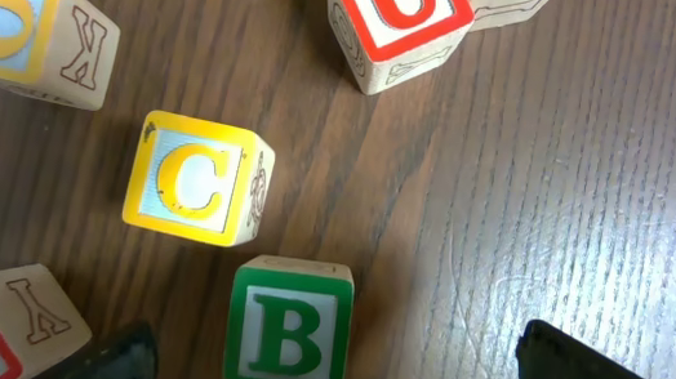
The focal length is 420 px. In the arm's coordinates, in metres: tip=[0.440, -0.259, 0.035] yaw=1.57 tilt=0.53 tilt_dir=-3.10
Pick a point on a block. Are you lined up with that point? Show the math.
Block: pixel (25, 35)
Where the gripper would land: (330, 336)
Error right in the picture ≈ -0.080 m
Error up in the picture ≈ 0.076 m
Picture right, in the arm's axes = (cos(yaw), sin(yaw)) = (cos(1.57), sin(1.57)) = (0.001, 1.000)
Picture up, in the arm's axes = (-sin(yaw), cos(yaw)) = (-1.000, 0.001)
Move = error right · picture right + error up · picture up = -0.080 · (0.001, 1.000) + 0.076 · (-1.000, 0.001) = (-0.076, -0.080) m
New position = tip + move = (0.440, -0.259) + (-0.076, -0.080) = (0.364, -0.339) m
Length of the move = √((-0.076)² + (-0.080)²) = 0.110 m
Lined up (within 0.02 m)? 0.110 ≥ 0.02, so no
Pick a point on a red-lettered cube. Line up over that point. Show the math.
Red-lettered cube: pixel (1, 326)
Where the gripper would land: (330, 336)
Error right in the picture ≈ -0.084 m
Error up in the picture ≈ 0.001 m
Picture right, in the arm's axes = (cos(yaw), sin(yaw)) = (cos(1.57), sin(1.57)) = (0.001, 1.000)
Picture up, in the arm's axes = (-sin(yaw), cos(yaw)) = (-1.000, 0.001)
Move = error right · picture right + error up · picture up = -0.084 · (0.001, 1.000) + 0.001 · (-1.000, 0.001) = (-0.001, -0.084) m
New position = tip + move = (0.440, -0.259) + (-0.001, -0.084) = (0.439, -0.343) m
Length of the move = √((-0.001)² + (-0.084)²) = 0.084 m
Already lined up (within 0.02 m)? 0.084 ≥ 0.02, so no
